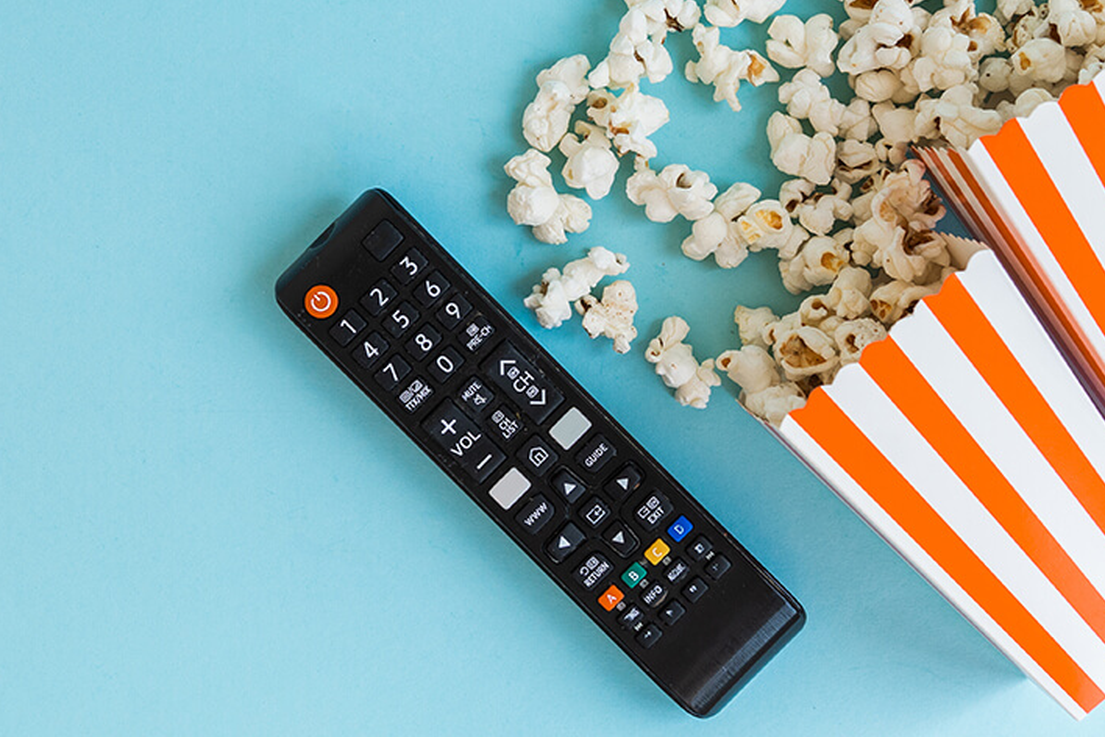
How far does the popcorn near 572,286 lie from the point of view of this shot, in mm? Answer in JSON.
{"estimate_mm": 375}

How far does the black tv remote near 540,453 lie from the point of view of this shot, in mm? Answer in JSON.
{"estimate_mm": 366}

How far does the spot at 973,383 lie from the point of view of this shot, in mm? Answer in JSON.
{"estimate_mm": 324}

